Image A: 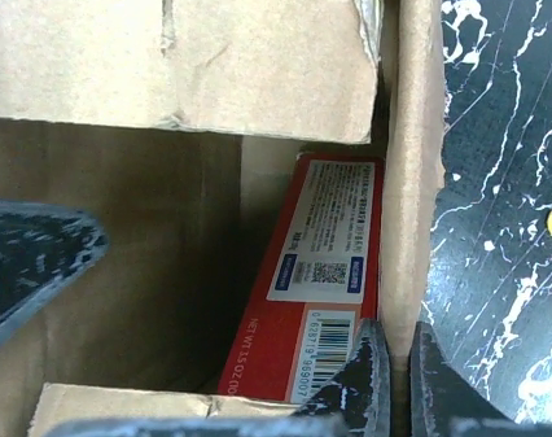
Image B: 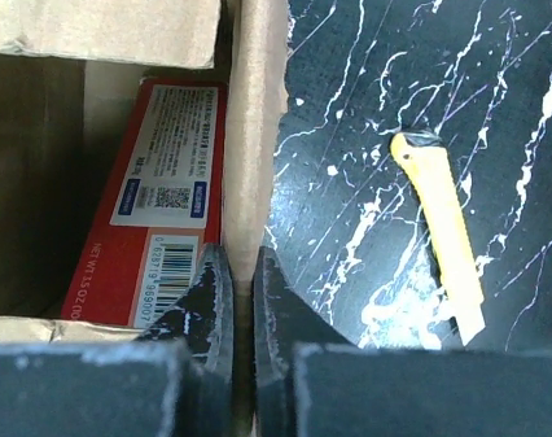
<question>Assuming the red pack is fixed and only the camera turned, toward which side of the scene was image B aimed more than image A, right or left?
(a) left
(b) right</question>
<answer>b</answer>
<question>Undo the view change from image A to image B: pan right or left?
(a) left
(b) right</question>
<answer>a</answer>
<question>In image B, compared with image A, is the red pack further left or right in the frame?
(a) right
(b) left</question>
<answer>b</answer>
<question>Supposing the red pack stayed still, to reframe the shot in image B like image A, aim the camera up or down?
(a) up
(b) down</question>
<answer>a</answer>
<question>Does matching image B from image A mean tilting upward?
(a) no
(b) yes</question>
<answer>a</answer>
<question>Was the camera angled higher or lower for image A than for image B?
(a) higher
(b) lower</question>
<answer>a</answer>
